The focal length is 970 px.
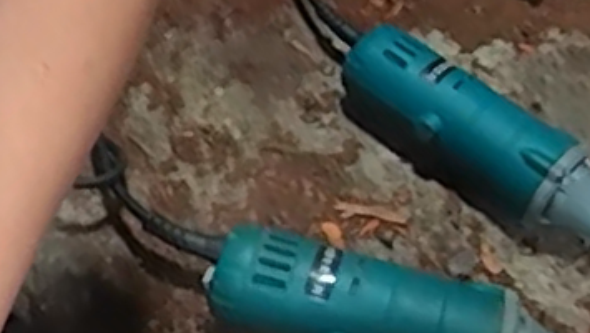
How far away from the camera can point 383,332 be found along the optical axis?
0.464 meters

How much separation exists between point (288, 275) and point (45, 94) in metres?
0.239

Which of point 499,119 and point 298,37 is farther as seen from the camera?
point 298,37

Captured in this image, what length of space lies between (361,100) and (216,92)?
3.57 inches

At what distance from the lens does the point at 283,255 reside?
476mm

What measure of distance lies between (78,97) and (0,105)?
0.078 feet

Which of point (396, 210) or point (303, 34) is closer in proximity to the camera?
point (396, 210)

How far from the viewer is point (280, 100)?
2.000ft

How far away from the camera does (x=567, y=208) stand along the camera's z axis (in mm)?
528

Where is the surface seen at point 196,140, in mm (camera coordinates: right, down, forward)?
(-59, -16, 584)

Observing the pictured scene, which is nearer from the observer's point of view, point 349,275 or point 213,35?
point 349,275

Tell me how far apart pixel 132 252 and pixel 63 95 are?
291 millimetres

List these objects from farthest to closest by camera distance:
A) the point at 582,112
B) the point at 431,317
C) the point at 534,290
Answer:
1. the point at 582,112
2. the point at 534,290
3. the point at 431,317

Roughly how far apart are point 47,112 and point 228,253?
23.9 cm

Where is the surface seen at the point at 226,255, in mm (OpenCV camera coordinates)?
(-34, 44, 482)

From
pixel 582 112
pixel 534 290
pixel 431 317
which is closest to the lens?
pixel 431 317

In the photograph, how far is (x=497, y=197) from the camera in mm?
557

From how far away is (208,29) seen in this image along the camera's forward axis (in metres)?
0.640

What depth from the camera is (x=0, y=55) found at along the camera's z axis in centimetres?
24.9

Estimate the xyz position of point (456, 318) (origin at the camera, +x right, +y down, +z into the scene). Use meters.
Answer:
(0.079, 0.074, 0.471)

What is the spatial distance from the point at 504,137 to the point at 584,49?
0.507ft

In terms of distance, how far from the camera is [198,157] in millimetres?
577

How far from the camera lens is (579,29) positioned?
2.196ft
